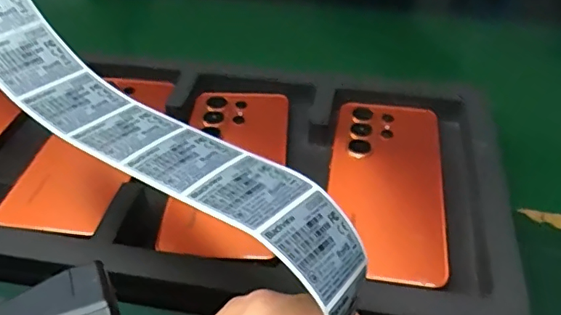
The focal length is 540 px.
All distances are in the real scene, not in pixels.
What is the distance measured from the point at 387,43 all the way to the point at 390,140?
1.356m

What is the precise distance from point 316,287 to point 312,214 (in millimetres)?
31

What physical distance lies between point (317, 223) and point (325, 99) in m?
0.228

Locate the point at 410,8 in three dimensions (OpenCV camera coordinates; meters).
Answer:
(0.389, -0.448, 1.611)

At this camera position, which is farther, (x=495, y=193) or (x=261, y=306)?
(x=495, y=193)

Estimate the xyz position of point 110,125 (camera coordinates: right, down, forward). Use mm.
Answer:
(-81, -15, 256)

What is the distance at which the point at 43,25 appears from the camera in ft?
0.958

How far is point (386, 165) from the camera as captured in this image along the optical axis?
15.09 inches

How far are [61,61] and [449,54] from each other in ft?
5.355

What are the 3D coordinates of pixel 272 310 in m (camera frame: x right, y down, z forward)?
(-0.003, 0.061, 0.215)

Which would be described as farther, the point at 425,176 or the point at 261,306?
the point at 425,176

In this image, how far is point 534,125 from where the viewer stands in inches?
69.99

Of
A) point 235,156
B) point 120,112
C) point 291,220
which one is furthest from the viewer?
point 120,112

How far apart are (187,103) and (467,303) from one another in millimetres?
259

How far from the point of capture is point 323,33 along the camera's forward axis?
161.0 cm

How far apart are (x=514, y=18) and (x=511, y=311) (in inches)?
60.53

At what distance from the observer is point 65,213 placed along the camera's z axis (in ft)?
1.233

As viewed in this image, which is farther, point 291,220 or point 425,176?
point 425,176

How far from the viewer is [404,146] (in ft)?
1.318

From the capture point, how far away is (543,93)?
1.718 m

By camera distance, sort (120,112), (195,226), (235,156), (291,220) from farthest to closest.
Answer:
(195,226) → (120,112) → (235,156) → (291,220)

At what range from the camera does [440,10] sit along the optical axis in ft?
5.356

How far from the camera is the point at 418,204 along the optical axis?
0.354m
